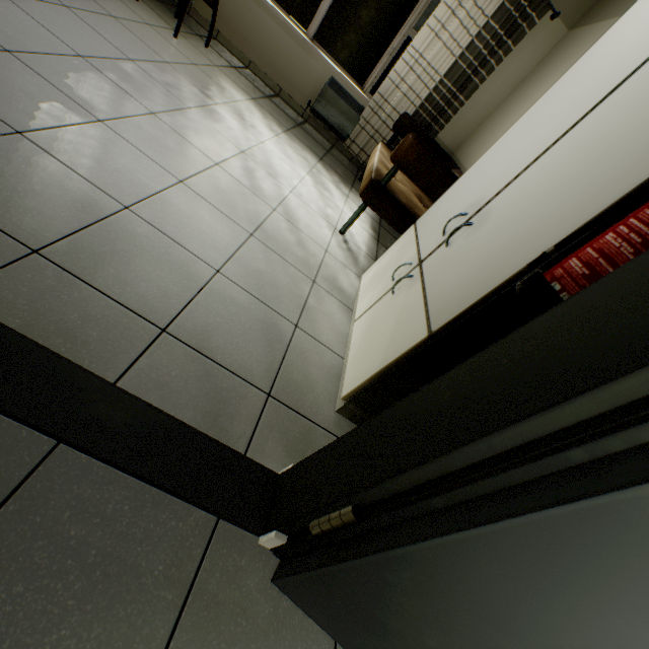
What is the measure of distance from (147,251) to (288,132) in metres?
3.10

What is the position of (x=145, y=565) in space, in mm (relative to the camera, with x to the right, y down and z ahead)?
(-466, 627, 845)

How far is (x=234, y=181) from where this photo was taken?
235 centimetres

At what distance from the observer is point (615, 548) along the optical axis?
0.48m

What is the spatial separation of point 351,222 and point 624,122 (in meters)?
2.02

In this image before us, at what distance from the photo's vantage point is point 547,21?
370cm

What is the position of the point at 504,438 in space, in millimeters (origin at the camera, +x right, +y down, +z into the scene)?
(317, 201, 572)

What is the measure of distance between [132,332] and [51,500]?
0.57m

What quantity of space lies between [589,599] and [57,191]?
2.04 m

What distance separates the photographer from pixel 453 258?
141 cm

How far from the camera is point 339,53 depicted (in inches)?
170

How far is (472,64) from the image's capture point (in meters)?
3.91

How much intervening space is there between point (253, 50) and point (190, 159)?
11.0ft

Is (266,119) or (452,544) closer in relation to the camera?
(452,544)

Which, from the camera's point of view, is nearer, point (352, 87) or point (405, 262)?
point (405, 262)

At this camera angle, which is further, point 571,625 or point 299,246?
point 299,246

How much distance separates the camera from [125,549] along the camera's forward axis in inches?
33.1

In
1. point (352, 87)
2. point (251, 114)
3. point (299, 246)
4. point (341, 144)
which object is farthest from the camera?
point (341, 144)

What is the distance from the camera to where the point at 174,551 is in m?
0.90

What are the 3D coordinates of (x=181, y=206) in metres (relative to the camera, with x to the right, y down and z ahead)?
(-0.80, -0.66, 1.80)

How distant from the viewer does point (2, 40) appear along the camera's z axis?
171cm

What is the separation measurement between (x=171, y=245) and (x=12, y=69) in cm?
122

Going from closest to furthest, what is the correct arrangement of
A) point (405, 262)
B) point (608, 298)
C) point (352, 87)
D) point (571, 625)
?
point (608, 298) → point (571, 625) → point (405, 262) → point (352, 87)
